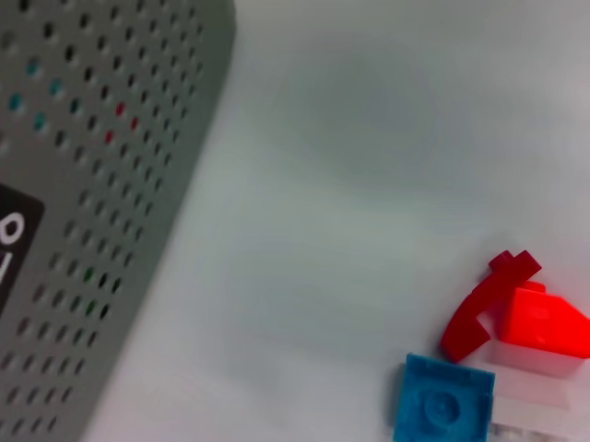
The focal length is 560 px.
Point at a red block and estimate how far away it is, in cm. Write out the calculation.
Pixel: (544, 321)
Edge pixels: (544, 349), (556, 296)
Span in the image = sqrt((556 - 544)^2 + (349 - 296)^2) = 54 px
Actual span: about 2.0 cm
Depth = focal length * actual span / span in the image = 560 * 2.0 / 54 = 20.7 cm
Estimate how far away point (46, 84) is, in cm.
14.2
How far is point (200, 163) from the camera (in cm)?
25.2
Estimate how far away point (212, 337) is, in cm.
23.2
